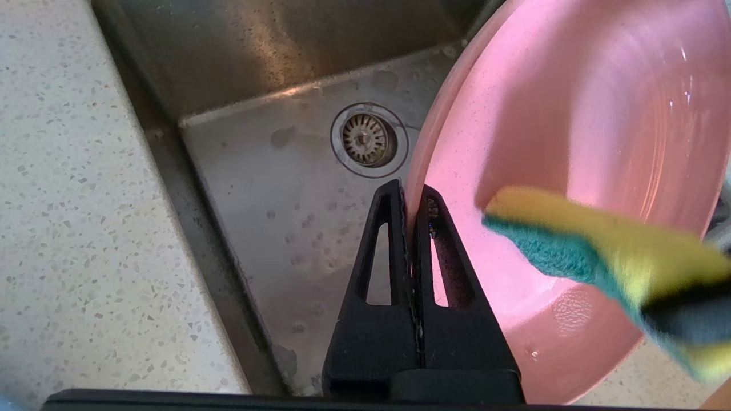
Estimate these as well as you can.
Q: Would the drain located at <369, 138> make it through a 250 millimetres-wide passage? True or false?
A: true
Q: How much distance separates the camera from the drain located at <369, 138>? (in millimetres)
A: 538
